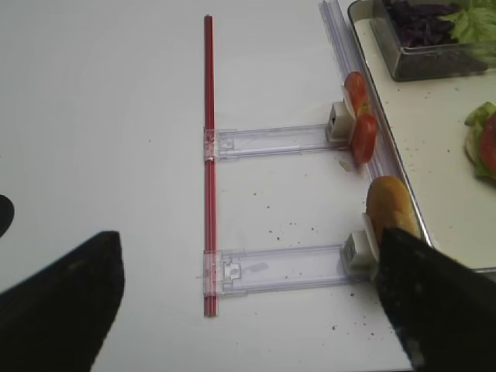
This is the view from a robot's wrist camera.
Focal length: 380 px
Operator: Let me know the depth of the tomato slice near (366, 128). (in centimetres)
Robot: Somewhere near 34.2 centimetres.
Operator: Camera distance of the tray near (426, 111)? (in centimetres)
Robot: Roughly 41.8 centimetres.
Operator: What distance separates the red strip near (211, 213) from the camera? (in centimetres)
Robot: It's 36.4 centimetres away.
